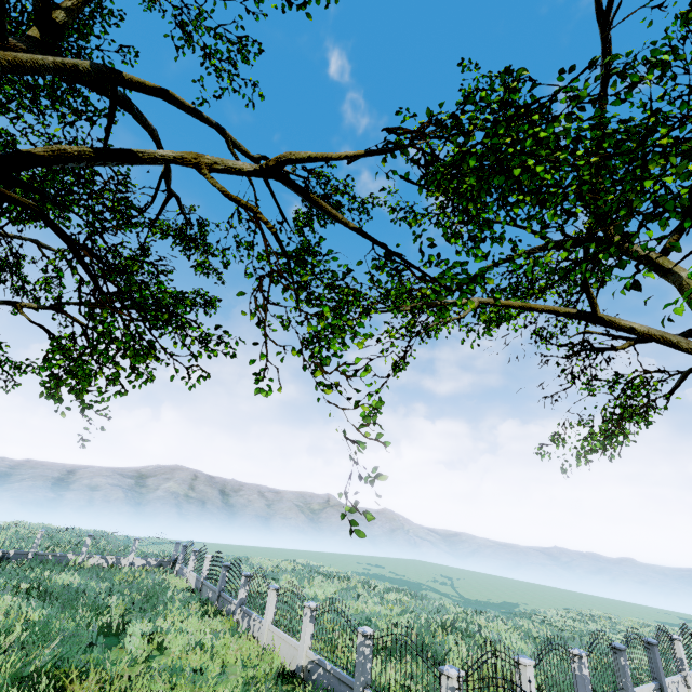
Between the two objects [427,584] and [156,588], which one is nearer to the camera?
[156,588]

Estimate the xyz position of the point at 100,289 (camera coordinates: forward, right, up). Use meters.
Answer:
(8.96, -6.37, 1.47)

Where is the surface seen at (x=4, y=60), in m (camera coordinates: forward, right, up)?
(7.42, -7.31, 6.13)

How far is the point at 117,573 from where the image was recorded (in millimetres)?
23469

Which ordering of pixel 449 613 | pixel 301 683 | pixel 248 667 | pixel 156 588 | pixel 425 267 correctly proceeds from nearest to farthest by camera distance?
1. pixel 425 267
2. pixel 301 683
3. pixel 248 667
4. pixel 156 588
5. pixel 449 613

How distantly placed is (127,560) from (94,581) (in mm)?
5426

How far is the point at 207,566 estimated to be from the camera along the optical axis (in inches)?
883

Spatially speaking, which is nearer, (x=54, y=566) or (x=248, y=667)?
(x=248, y=667)

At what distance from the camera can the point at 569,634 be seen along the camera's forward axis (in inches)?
984

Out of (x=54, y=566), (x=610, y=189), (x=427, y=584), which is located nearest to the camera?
(x=610, y=189)

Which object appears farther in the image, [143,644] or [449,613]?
[449,613]

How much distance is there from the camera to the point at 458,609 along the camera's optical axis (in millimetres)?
27609

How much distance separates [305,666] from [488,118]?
1742 cm

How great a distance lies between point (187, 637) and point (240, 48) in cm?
2335

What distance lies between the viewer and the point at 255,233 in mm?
15078

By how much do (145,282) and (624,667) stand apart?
2093 cm

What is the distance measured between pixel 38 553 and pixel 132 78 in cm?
3063

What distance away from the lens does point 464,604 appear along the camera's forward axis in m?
32.3

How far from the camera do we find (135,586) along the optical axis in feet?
68.6

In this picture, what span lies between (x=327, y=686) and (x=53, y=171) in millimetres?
19669

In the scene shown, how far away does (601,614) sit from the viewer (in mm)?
37594

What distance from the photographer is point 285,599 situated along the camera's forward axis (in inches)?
918

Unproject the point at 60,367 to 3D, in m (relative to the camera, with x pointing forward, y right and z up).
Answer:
(9.88, -8.16, -0.60)
